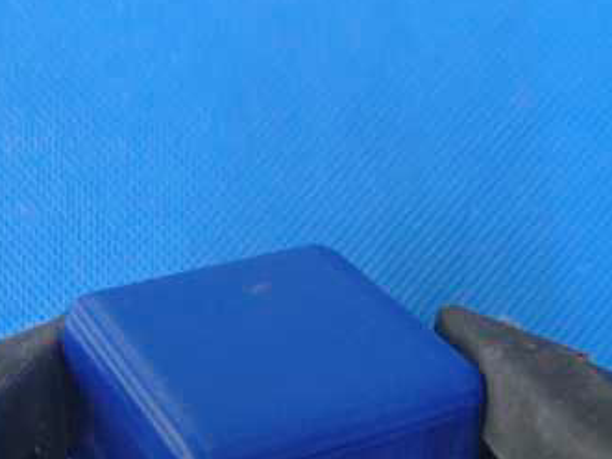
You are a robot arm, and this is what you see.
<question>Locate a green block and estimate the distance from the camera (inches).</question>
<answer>No green block visible.</answer>
<question>In this picture, how far from the camera is the spot at pixel [36, 104], in inches? Number only.</question>
<answer>9.0</answer>
<question>Distance from camera to the spot at pixel [226, 326]: does it exceed 3.8 in? (Y/N)</question>
<answer>Y.</answer>
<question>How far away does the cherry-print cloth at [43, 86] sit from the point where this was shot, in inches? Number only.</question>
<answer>Not visible.</answer>
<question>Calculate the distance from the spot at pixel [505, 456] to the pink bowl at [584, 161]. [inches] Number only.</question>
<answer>Not in frame.</answer>
<question>How far does the blue block at [272, 454] lie from the point of view of this shot, in inches? Number only.</question>
<answer>4.5</answer>
